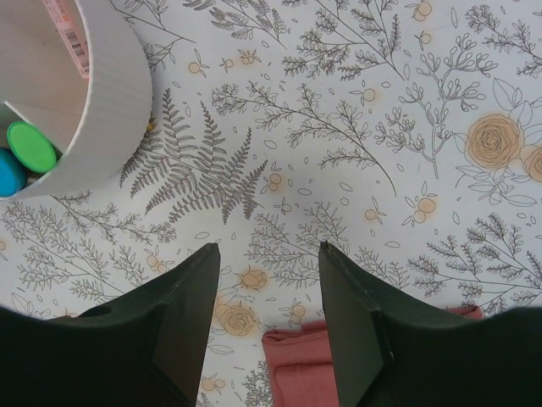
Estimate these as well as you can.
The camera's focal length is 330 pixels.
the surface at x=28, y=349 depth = 4 centimetres
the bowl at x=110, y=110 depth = 19 centimetres
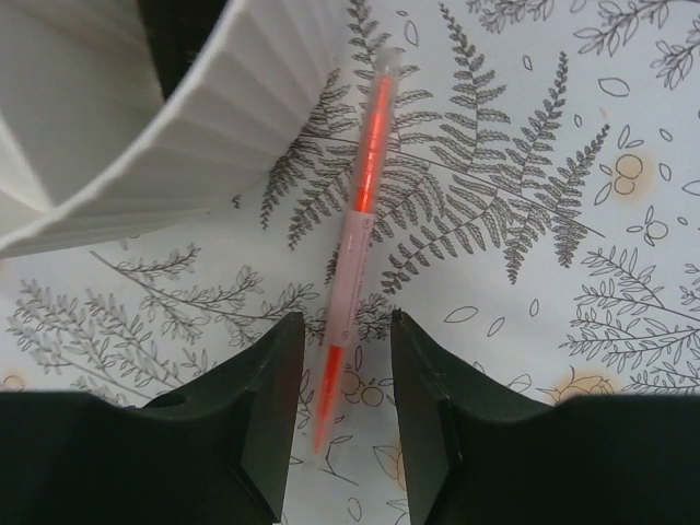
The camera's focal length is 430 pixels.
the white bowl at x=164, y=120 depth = 6 centimetres
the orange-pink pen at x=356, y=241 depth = 15 centimetres
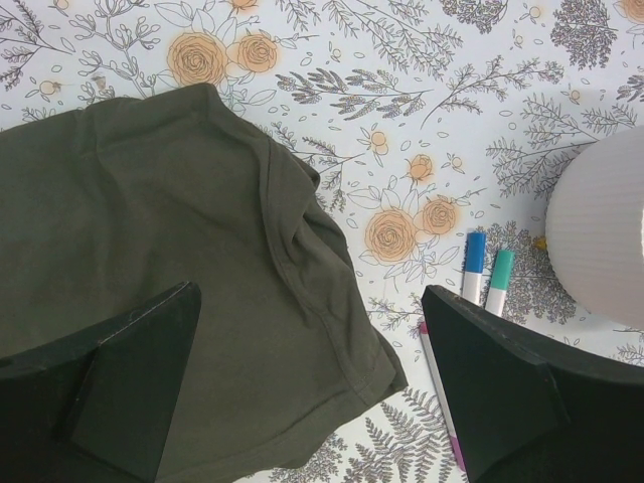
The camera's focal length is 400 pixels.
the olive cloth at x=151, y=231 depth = 23 centimetres
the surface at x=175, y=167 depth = 24 centimetres
